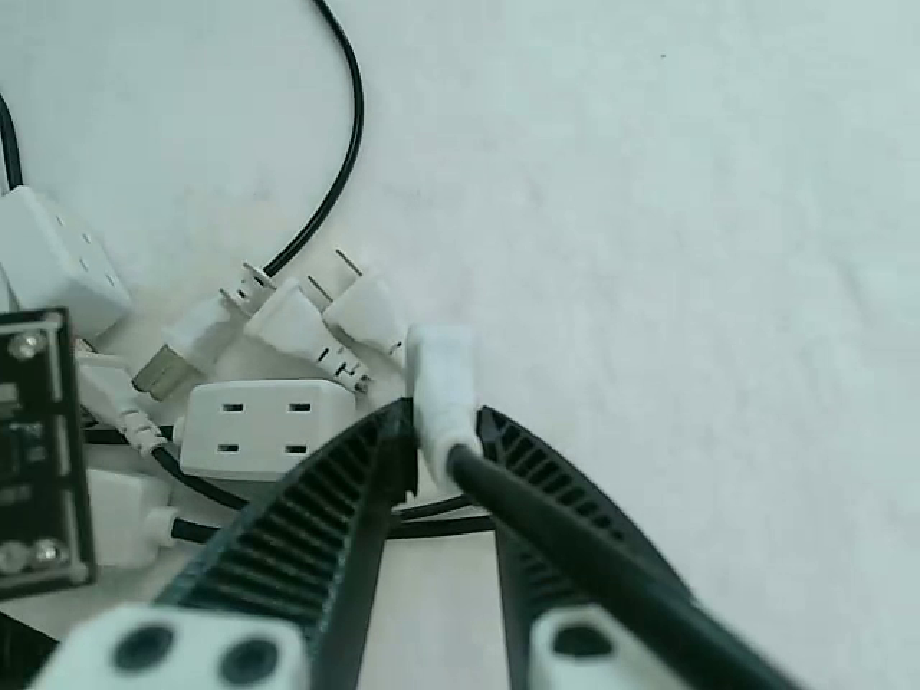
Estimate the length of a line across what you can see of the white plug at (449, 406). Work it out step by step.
Physical size ~ 1.2 cm
Edge pixels: (415, 409), (478, 404)
Apparent size = sqrt((478 - 415)**2 + (409 - 404)**2) = 63 px
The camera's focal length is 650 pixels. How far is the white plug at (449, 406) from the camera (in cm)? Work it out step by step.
Depth = focal length * physical size / apparent size = 650 * 1.2 / 63 = 12.4 cm
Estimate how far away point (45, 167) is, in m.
0.246
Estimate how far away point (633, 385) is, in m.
0.196
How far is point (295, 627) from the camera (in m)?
0.077
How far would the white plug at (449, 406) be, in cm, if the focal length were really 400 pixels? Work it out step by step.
Depth = focal length * physical size / apparent size = 400 * 1.2 / 63 = 7.6 cm
